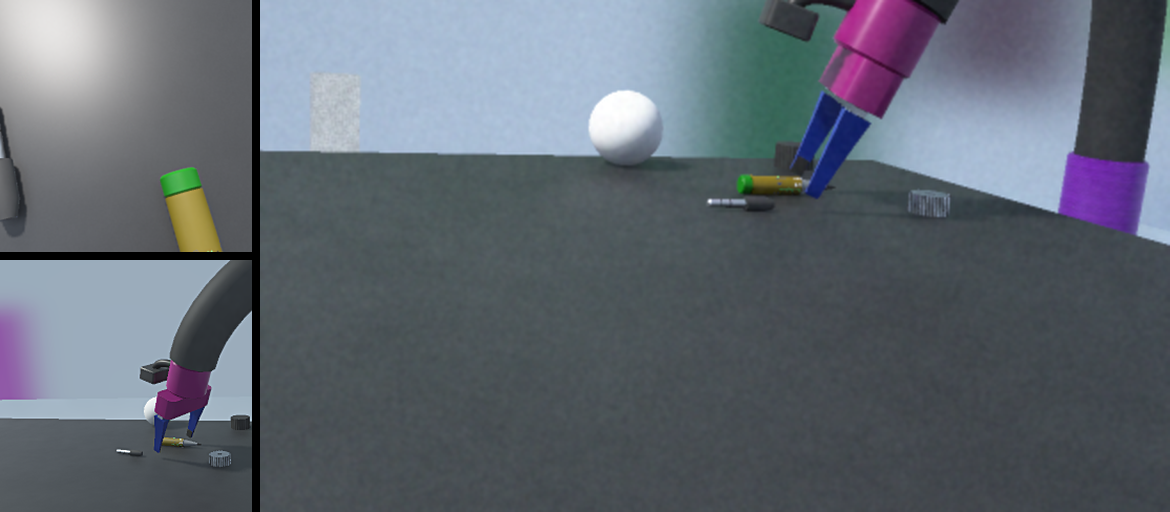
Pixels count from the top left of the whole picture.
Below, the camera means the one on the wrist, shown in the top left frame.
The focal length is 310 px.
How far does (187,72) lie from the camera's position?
0.14 metres

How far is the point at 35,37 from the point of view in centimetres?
15.0

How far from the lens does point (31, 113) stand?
139mm

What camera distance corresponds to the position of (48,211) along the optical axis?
126mm

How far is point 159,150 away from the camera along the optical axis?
0.13 meters

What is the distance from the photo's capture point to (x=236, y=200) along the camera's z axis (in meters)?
0.13

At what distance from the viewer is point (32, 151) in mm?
134
